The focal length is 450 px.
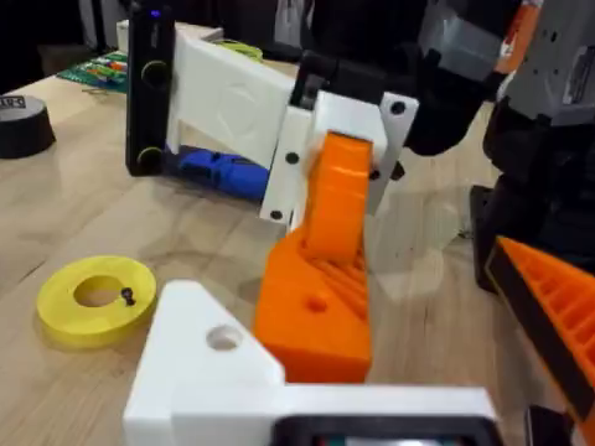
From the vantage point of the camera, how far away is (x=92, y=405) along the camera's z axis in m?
0.292

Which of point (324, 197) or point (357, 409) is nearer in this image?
point (357, 409)

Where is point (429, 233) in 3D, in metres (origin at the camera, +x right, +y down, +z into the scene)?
(0.145, 0.012, 0.502)

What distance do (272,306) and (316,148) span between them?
0.085m

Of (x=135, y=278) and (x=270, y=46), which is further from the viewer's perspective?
(x=270, y=46)

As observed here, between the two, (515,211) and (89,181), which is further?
(89,181)

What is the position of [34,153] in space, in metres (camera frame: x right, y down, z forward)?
(-0.323, -0.086, 0.543)

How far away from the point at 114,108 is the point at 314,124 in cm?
56.6

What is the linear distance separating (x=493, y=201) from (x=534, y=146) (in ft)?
0.305

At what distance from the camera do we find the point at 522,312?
17.7 centimetres

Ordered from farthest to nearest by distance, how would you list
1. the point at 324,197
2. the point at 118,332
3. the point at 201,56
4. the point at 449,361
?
the point at 449,361 > the point at 118,332 > the point at 201,56 > the point at 324,197

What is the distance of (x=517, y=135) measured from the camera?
1.308 feet

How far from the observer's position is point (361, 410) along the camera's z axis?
95 millimetres

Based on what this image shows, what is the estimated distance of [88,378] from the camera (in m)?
0.308

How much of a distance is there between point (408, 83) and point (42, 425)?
303 mm

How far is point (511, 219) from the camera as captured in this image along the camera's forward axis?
0.444 m

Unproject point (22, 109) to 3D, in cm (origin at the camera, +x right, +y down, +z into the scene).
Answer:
(-33.5, -13.8, 54.1)

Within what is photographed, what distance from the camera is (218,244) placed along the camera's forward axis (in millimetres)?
445

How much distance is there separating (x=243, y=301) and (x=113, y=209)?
19.0 cm

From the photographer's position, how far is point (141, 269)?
37.8cm

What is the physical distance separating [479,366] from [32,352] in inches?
13.24

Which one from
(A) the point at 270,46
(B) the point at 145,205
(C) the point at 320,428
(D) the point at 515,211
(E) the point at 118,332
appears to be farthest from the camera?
(A) the point at 270,46

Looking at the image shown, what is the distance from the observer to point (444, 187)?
59.2 centimetres
